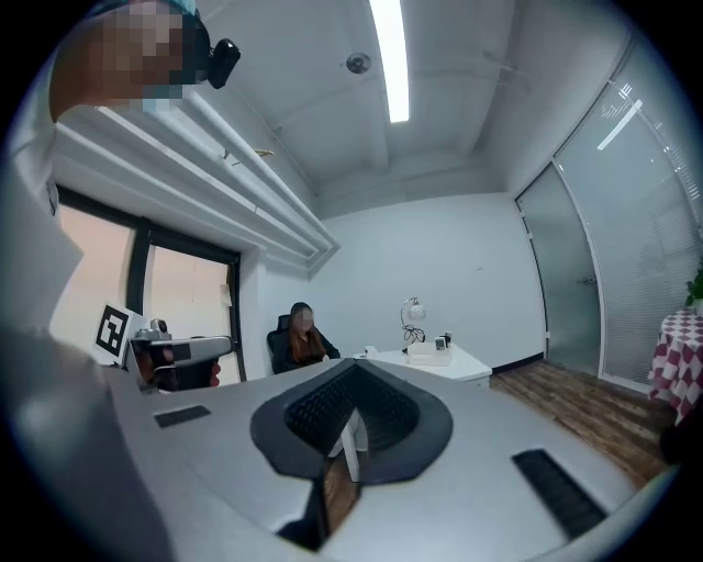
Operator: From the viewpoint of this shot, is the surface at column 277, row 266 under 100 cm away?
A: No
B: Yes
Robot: A
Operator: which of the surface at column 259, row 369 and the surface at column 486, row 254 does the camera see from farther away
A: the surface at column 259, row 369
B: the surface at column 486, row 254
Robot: B
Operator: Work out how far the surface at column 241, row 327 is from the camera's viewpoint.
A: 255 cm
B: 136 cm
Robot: B
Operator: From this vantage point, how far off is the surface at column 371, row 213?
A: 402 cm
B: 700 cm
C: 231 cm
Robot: C
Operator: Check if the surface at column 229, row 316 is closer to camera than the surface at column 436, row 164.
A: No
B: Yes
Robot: B
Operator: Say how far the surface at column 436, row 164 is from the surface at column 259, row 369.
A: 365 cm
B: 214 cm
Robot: A
